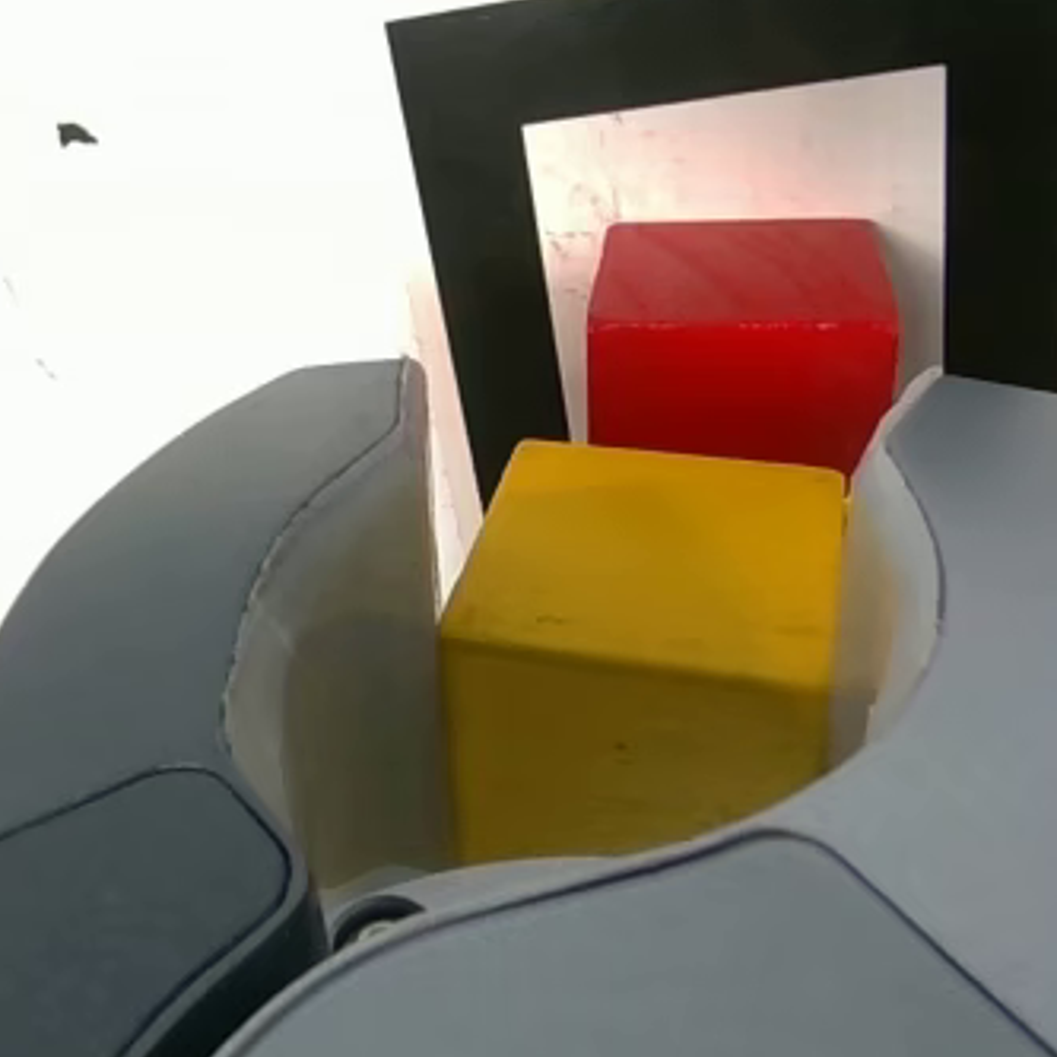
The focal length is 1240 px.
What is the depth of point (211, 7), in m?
0.191
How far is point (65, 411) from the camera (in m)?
0.235
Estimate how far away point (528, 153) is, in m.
0.193
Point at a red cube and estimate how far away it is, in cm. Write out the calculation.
Pixel: (744, 338)
Edge pixels: (585, 345), (899, 345)
Size in the image = 899 - 585 = 314 px
Actual size ≈ 4.0 cm
Distance = focal length * actual size / size in the image = 1240 * 4.0 / 314 = 15.8 cm
